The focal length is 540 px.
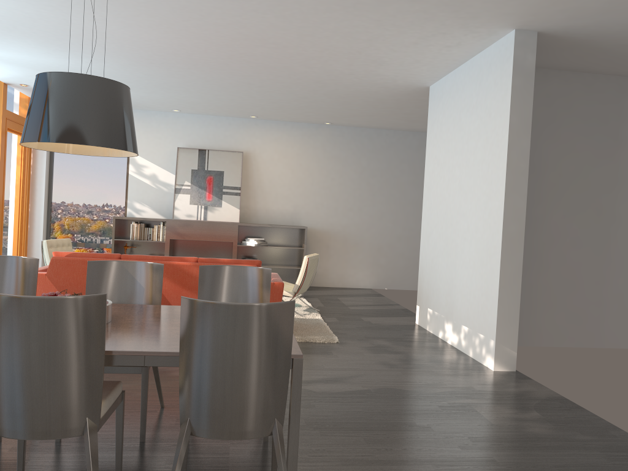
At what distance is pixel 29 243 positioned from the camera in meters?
9.73

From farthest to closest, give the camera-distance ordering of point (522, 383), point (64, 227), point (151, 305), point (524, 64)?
point (64, 227)
point (524, 64)
point (522, 383)
point (151, 305)

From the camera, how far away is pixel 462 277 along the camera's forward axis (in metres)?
5.84

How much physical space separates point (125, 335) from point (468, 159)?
14.2ft

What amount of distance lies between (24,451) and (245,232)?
25.2ft

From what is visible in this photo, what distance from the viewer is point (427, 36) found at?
5.29m

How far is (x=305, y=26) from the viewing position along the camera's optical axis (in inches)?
204

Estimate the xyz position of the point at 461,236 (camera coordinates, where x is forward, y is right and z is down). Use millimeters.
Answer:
(5919, 1605, 62)

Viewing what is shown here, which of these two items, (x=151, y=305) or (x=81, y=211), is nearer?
(x=151, y=305)

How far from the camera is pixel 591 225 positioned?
6.26 m

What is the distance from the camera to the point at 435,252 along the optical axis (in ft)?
21.9

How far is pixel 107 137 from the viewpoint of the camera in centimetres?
264

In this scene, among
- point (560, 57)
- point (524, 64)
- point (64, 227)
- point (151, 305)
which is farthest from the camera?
point (64, 227)

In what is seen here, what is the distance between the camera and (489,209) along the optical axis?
5.29 meters

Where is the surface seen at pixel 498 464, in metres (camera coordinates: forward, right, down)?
(3.04, 1.03, 1.31)

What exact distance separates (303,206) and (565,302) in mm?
5426

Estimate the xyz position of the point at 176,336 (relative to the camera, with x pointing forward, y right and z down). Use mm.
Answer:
(2609, -657, 510)

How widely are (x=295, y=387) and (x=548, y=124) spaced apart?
16.4 ft

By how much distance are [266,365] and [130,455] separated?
1.22m

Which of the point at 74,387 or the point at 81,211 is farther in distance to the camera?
the point at 81,211

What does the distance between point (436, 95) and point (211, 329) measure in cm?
556

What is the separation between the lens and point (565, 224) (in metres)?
6.21
